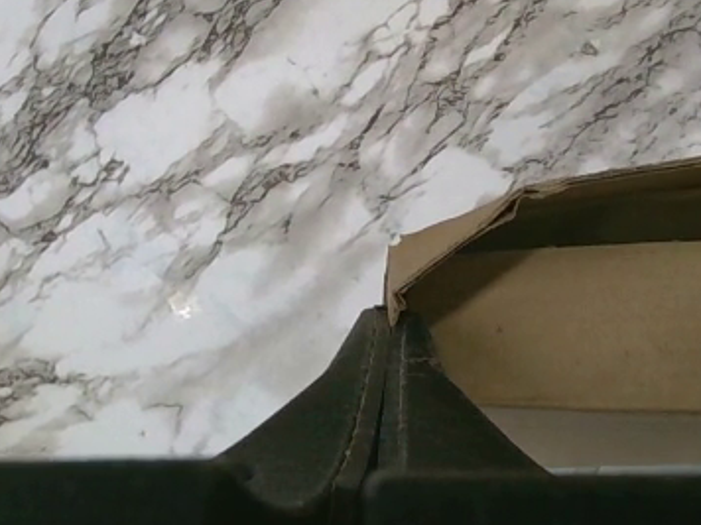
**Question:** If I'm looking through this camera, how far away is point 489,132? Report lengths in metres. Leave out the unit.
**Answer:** 0.282

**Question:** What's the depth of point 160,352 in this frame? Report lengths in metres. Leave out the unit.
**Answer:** 0.320

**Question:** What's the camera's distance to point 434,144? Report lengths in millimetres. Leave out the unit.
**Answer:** 289

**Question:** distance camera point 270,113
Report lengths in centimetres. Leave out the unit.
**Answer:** 31.5

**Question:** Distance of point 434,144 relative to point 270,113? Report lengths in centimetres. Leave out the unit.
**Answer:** 7.1

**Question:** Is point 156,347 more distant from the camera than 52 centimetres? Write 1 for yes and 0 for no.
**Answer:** 0

